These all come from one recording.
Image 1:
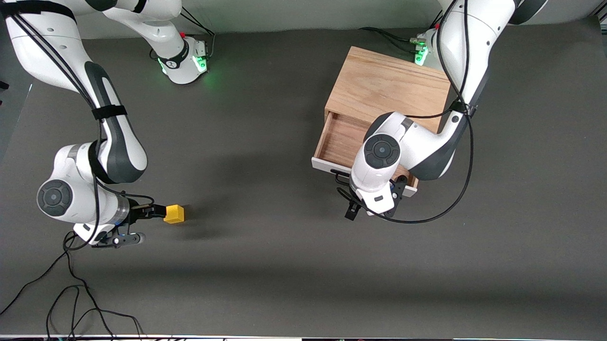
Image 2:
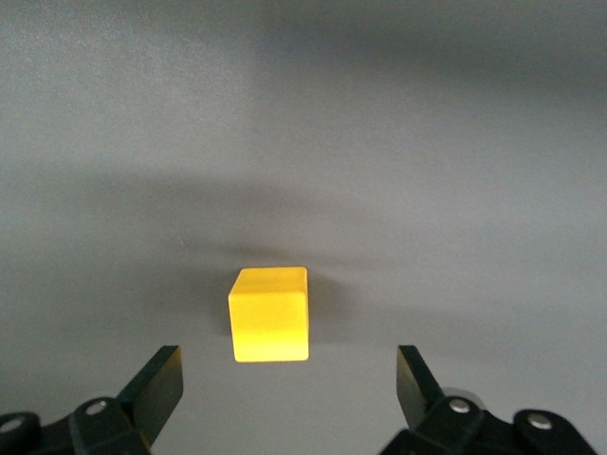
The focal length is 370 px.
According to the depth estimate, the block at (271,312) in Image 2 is 232 mm from the camera.
